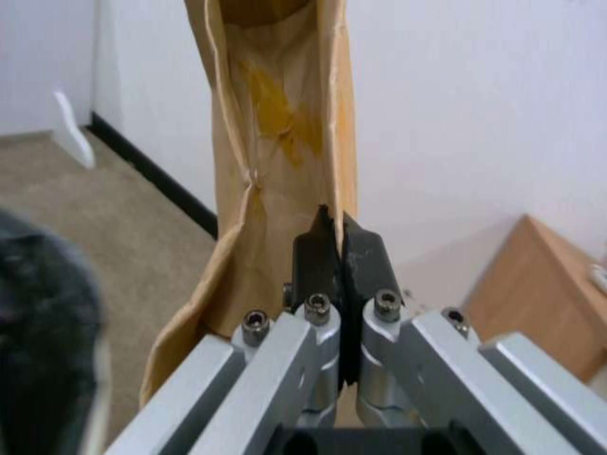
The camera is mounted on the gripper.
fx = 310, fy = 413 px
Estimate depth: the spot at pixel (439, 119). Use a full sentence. Relative to the camera, the spot at pixel (439, 119) sits at a depth of 0.589m.
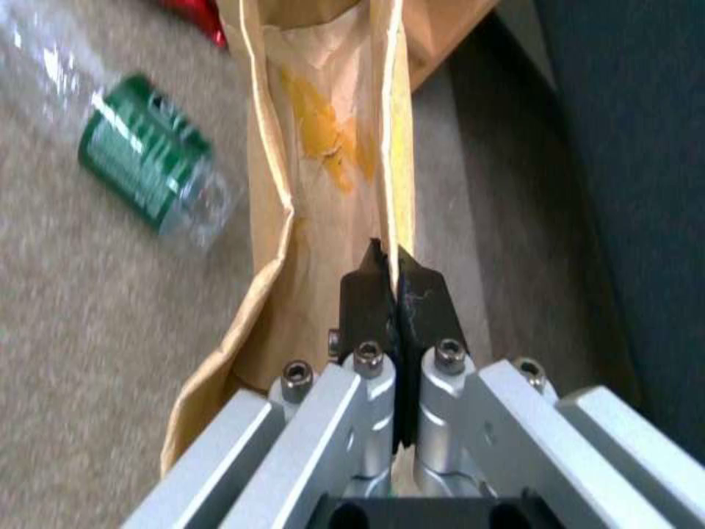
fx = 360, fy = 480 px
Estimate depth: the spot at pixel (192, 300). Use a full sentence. Relative to the camera, the spot at pixel (192, 300) sits at a depth of 0.263m.
